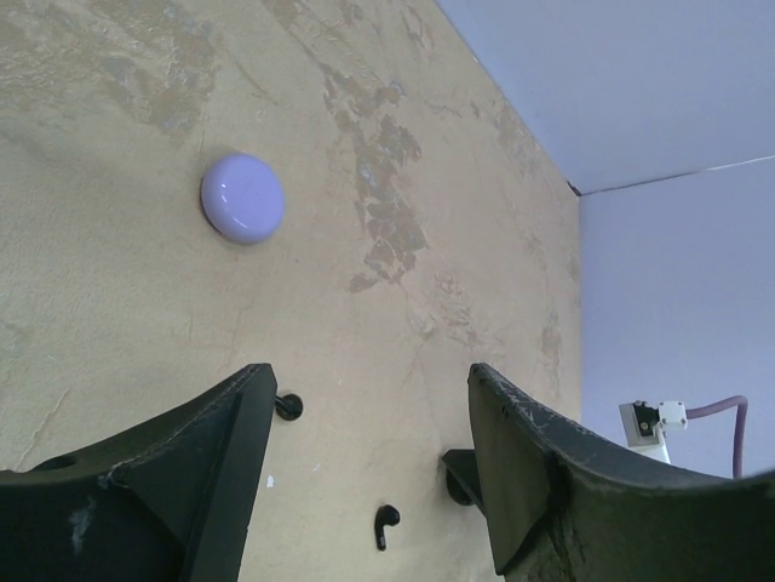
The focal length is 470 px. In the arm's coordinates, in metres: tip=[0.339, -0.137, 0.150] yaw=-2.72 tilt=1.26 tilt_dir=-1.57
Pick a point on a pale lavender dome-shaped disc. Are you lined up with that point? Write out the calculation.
Pale lavender dome-shaped disc: at (244, 200)
Where the gripper would land if lowered vertically: (155, 383)
Error right in the picture ≈ 0.027 m
Error up in the picture ≈ 0.099 m
Picture right, in the arm's axes = (cos(yaw), sin(yaw)) = (cos(-2.72), sin(-2.72)) = (-0.912, -0.409)
Picture up, in the arm's axes = (-sin(yaw), cos(yaw)) = (0.409, -0.912)
Move = error right × picture right + error up × picture up = 0.027 × (-0.912, -0.409) + 0.099 × (0.409, -0.912) = (0.016, -0.101) m
New position = tip + move = (0.339, -0.137) + (0.016, -0.101) = (0.355, -0.238) m
Length of the move = √(0.016² + (-0.101)²) = 0.102 m
Lined up (within 0.02 m)? 0.102 ≥ 0.02, so no
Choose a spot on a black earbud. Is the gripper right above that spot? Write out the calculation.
Black earbud: at (389, 515)
Where the gripper would land if lowered vertically: (155, 383)
Error right in the picture ≈ 0.182 m
Error up in the picture ≈ -0.092 m
Picture right, in the arm's axes = (cos(yaw), sin(yaw)) = (cos(-2.72), sin(-2.72)) = (-0.912, -0.409)
Picture up, in the arm's axes = (-sin(yaw), cos(yaw)) = (0.409, -0.912)
Move = error right × picture right + error up × picture up = 0.182 × (-0.912, -0.409) + (-0.092) × (0.409, -0.912) = (-0.204, 0.009) m
New position = tip + move = (0.339, -0.137) + (-0.204, 0.009) = (0.135, -0.128) m
Length of the move = √((-0.204)² + 0.009²) = 0.204 m
Lined up (within 0.02 m)? 0.204 ≥ 0.02, so no
